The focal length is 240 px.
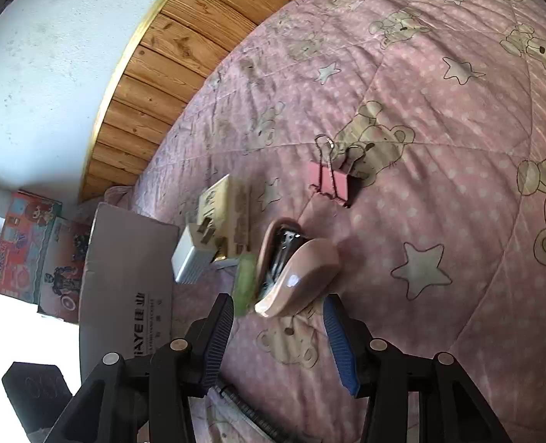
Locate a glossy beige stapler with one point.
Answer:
(296,269)

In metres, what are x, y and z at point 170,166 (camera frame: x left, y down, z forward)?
(0.215, -0.118, 0.460)

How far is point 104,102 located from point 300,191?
25.63 inches

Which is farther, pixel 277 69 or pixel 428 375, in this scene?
pixel 277 69

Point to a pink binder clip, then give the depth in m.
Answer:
(333, 183), 0.135 m

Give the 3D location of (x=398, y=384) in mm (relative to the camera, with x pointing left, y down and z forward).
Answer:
(-38, 48, 51)

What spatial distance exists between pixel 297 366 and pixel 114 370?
106 mm

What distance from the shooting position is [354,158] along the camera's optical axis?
14.0cm

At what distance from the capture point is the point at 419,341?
0.271 feet

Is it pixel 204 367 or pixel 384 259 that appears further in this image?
pixel 384 259

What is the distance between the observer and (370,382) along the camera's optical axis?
0.191ft

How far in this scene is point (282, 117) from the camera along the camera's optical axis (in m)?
0.212

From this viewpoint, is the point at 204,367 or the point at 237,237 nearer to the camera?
the point at 204,367

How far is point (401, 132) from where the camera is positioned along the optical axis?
12.0cm

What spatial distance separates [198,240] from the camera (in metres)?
0.174

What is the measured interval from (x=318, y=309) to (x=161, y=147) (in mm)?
641

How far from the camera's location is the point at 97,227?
23.1 cm

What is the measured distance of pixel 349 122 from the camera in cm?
15.2

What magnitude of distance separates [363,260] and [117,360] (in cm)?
12.1
